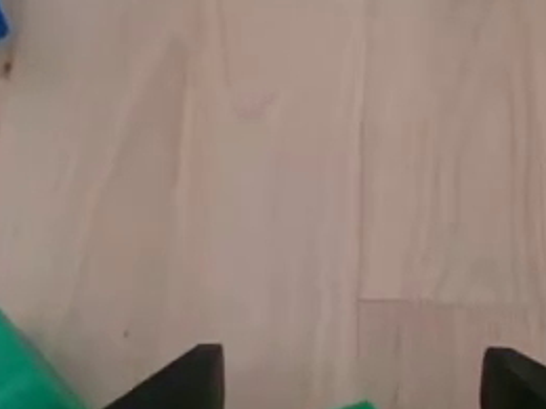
Could you check if pixel (158,13) is closer to the camera than 27 cm?
a: Yes
b: No
a

What's the distance from my viewpoint to pixel (429,378)?
a: 9.2 cm
b: 15.4 cm
b

distance from camera to pixel (5,196)?
a: 17.3 cm
b: 3.6 cm
c: 7.9 cm
a

how far away is pixel (154,135) from the camera in this shot
a: 17.8 cm
b: 8.7 cm
c: 36.6 cm
a

Along the viewing direction, how far away is pixel (190,131)?
a: 8.8 cm
b: 36.3 cm
c: 4.3 cm
d: 17.9 cm
d

Could you work out the distance between pixel (154,135) and pixel (158,13)?
a: 5.4 cm
b: 3.7 cm
b

Not the pixel distance, the real one: how far is pixel (5,196) from pixel (505,233)?
a: 21.7 cm
b: 12.5 cm
b

